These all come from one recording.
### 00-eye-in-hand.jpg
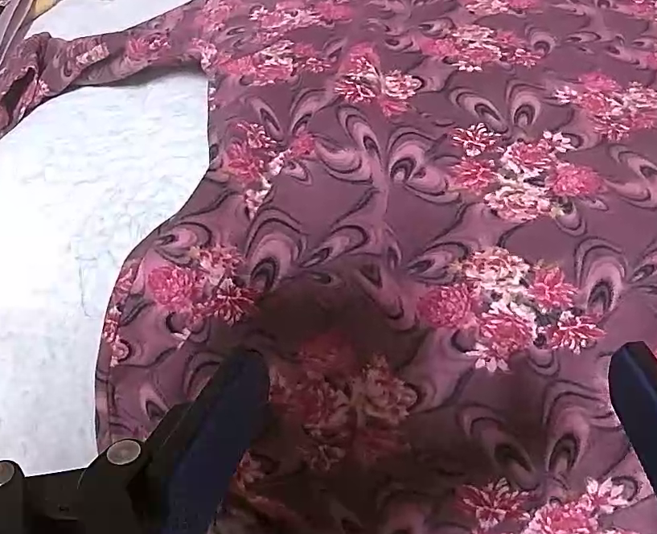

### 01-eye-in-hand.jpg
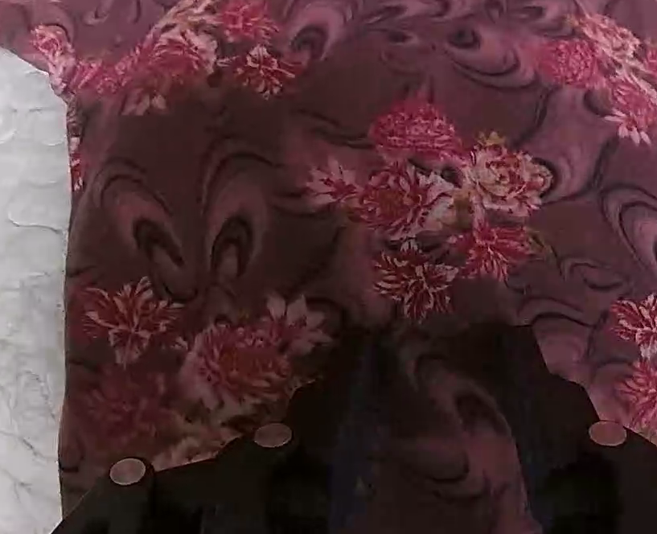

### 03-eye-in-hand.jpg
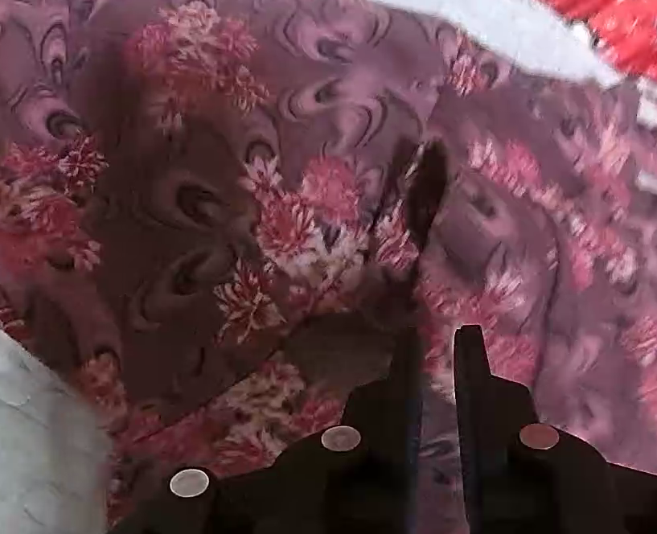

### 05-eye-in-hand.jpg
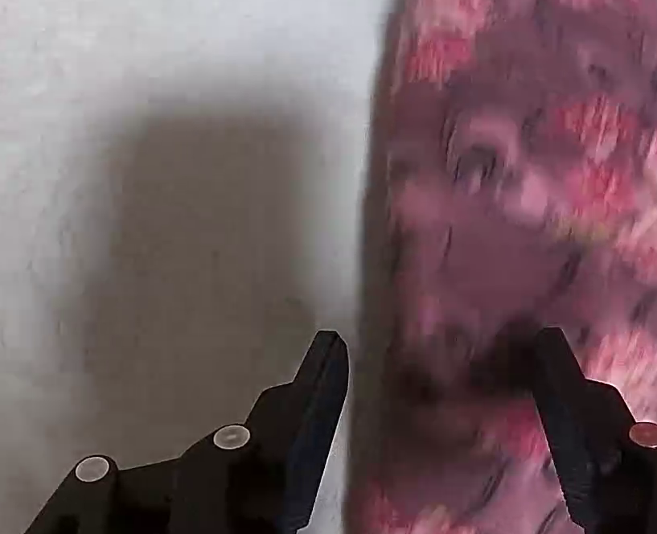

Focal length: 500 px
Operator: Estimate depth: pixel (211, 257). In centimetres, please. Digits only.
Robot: 16.4
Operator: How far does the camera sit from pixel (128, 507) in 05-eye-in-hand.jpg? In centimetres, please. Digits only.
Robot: 7.2
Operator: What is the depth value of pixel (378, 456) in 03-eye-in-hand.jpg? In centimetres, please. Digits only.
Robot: 7.9
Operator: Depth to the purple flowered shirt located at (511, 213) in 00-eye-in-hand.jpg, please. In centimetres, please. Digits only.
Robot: 21.5
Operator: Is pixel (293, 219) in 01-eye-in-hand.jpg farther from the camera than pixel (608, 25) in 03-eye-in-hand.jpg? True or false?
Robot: False.
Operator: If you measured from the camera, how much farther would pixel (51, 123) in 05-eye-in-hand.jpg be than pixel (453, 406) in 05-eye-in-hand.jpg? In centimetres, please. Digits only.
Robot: 5.1
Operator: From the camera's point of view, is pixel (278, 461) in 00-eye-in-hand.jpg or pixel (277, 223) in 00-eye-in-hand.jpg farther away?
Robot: pixel (277, 223) in 00-eye-in-hand.jpg
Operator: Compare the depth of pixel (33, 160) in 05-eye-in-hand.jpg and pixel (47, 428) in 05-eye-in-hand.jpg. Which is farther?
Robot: pixel (33, 160) in 05-eye-in-hand.jpg
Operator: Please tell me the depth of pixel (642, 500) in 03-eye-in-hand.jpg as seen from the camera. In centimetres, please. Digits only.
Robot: 6.1
